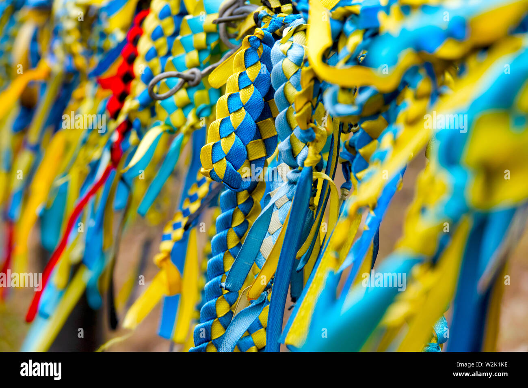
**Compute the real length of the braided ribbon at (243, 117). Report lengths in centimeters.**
It's 8.0cm long.

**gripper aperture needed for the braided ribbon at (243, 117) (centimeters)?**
2.9cm

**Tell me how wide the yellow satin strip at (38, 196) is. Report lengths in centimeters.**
I'd say 1.3cm.

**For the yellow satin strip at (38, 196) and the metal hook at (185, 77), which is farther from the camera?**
The yellow satin strip, by depth.

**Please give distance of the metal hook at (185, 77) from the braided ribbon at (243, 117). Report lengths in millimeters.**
~72mm

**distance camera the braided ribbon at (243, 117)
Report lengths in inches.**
14.3in.

